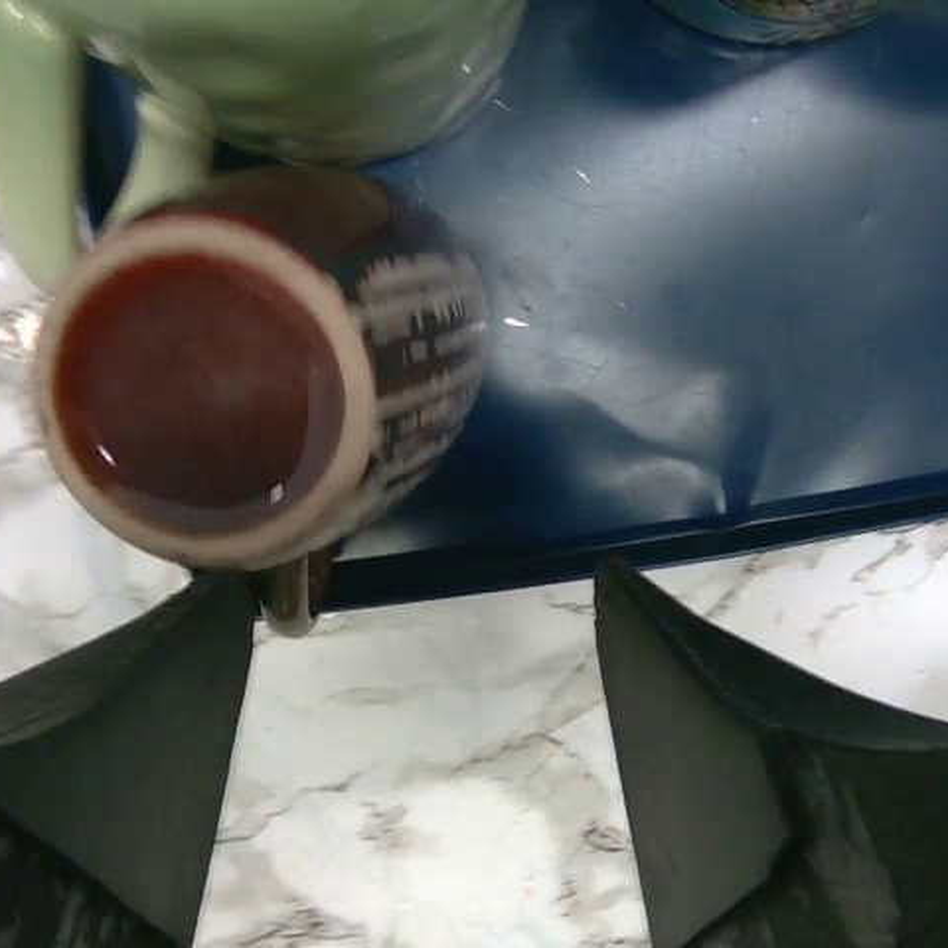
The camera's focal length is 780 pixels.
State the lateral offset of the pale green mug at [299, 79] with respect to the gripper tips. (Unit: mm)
14 mm to the left.
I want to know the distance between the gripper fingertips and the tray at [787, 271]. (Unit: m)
0.105 m, roughly.
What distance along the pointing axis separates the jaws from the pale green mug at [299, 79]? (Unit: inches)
Around 0.9 in forward.
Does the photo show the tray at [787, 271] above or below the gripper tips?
In the photo, the tray at [787, 271] is above the gripper tips.
